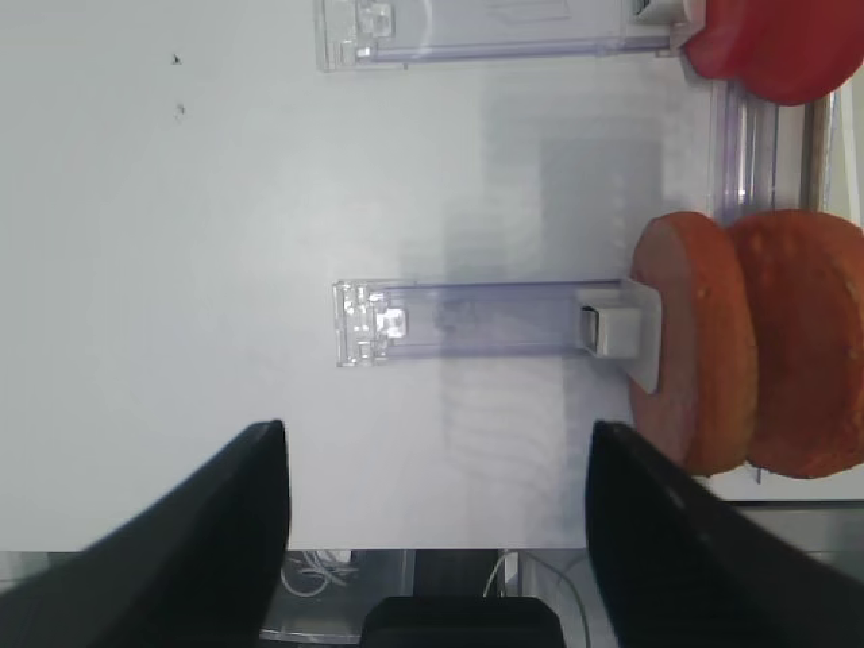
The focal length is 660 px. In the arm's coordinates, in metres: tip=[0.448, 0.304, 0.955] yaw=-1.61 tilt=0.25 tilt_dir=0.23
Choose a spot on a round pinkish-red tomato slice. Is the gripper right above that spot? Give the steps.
Round pinkish-red tomato slice: pixel (775, 47)
Going straight down, the gripper lands at: (458, 301)
Error right in the picture: about 0.108 m
Error up in the picture: about 0.095 m
Picture right, in the arm's axes = (cos(yaw), sin(yaw)) = (cos(-1.61), sin(-1.61)) = (-0.039, -0.999)
Picture up, in the arm's axes = (-sin(yaw), cos(yaw)) = (0.999, -0.039)
Move = error right * picture right + error up * picture up = 0.108 * (-0.039, -0.999) + 0.095 * (0.999, -0.039) = (0.091, -0.112) m
New position = tip + move = (0.448, 0.304) + (0.091, -0.112) = (0.539, 0.192) m
Distance to move = sqrt(0.091^2 + (-0.112)^2) = 0.144 m
Lined up (within 0.02 m)? 0.144 >= 0.02, so no
